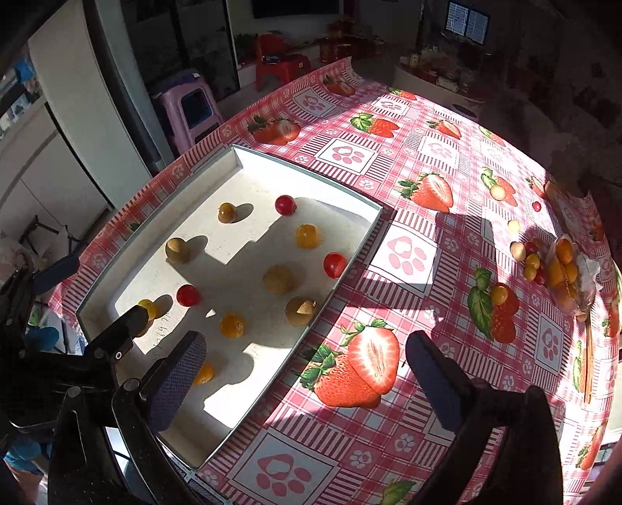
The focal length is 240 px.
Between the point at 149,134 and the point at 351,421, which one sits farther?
the point at 149,134

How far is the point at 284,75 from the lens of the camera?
4.635 feet

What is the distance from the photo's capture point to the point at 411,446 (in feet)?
0.481

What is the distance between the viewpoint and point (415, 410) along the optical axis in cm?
16.3

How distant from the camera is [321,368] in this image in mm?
185

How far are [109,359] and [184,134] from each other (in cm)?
137.7

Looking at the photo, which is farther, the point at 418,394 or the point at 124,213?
the point at 124,213

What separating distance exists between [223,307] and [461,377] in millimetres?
192

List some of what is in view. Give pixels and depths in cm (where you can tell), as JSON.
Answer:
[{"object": "white shallow tray", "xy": [249, 159], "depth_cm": 27.7}, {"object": "pink stool", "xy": [193, 107], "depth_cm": 102.0}, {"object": "thin stick", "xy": [588, 361]}]

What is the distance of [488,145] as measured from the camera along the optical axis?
0.357 meters

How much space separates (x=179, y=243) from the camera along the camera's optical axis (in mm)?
215

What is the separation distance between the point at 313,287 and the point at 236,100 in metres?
1.924

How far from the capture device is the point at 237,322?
0.186m

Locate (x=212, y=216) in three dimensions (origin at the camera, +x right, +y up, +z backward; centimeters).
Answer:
(-10.6, 5.6, -25.7)

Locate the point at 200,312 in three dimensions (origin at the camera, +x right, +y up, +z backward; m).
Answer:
(-0.097, -0.044, -0.204)

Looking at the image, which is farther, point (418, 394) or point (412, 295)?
point (412, 295)

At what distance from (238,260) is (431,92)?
5.412ft

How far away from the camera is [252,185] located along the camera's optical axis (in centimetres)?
27.9
